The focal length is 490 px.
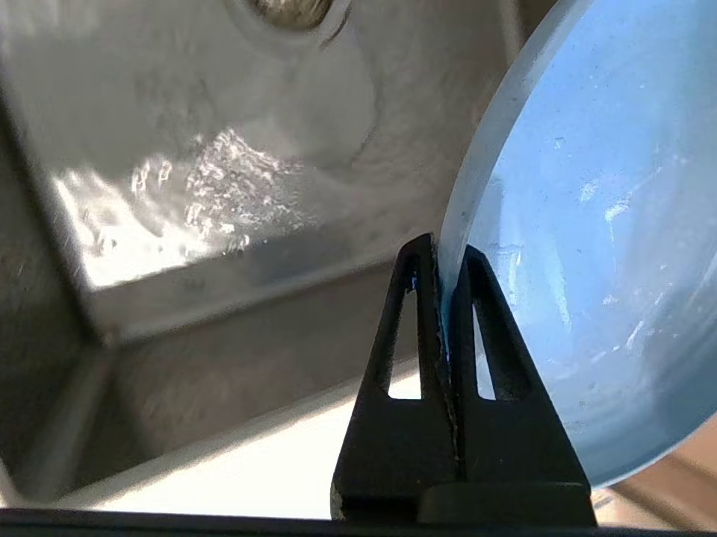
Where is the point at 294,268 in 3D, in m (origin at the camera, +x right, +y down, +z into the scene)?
(-0.058, 0.000, 0.454)

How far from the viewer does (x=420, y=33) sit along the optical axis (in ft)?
1.505

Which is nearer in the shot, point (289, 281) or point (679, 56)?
point (679, 56)

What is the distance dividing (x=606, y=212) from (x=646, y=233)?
0.093 feet

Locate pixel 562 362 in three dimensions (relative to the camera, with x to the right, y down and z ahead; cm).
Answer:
(7.9, 3.6, 18.2)

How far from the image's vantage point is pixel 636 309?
19.1cm

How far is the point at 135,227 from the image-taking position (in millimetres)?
395

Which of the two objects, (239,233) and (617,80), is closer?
(617,80)

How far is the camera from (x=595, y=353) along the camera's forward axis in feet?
0.627

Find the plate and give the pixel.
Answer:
[641,223]

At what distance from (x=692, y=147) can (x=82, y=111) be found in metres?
0.391

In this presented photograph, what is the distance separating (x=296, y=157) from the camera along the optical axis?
435 millimetres

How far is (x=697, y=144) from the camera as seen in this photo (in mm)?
163

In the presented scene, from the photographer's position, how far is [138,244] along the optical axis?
1.301 ft

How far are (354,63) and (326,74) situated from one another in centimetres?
2.9

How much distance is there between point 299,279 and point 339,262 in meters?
0.040

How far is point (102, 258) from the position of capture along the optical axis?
1.270 feet
